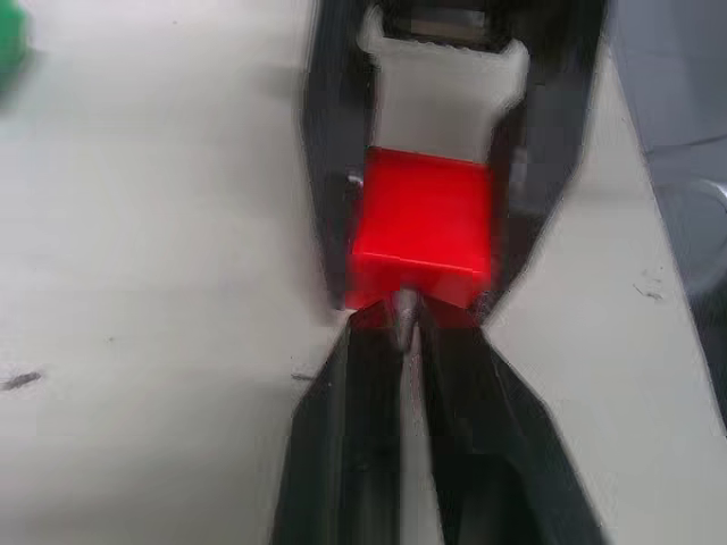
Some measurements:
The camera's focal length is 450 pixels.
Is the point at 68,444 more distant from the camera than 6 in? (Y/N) N.
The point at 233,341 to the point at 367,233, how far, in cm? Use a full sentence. In the real scene, the point at 233,341 and the point at 367,233 are separated by 4.2 cm, point to point.
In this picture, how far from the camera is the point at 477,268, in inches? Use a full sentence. From the lens, the point at 477,268 is about 3.4 in away.
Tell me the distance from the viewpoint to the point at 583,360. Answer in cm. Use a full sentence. The point at 583,360 appears at a camera distance of 11.0 cm.
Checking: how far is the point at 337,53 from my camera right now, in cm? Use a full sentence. From the viewpoint of this photo, the point at 337,53 is 8.8 cm away.
